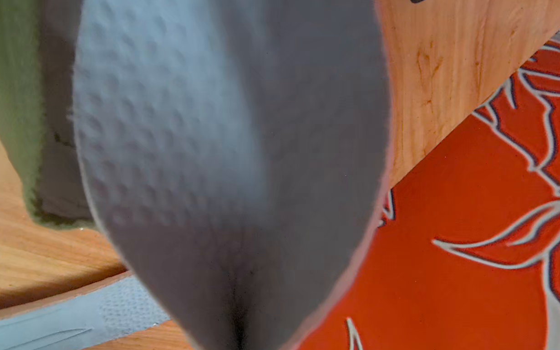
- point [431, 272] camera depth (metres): 0.44
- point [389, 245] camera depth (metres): 0.48
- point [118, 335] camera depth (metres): 0.26
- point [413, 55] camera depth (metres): 0.30
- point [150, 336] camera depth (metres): 0.31
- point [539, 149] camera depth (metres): 0.47
